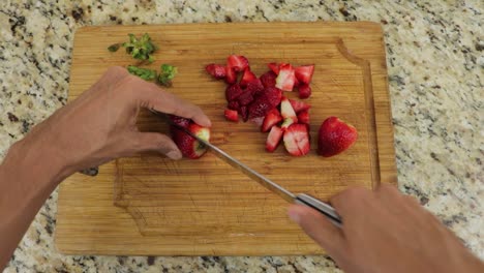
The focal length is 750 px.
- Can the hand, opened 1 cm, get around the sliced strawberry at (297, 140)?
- No.
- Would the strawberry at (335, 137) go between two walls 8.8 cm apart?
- Yes.
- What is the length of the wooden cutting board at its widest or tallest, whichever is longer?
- 42.3 cm.
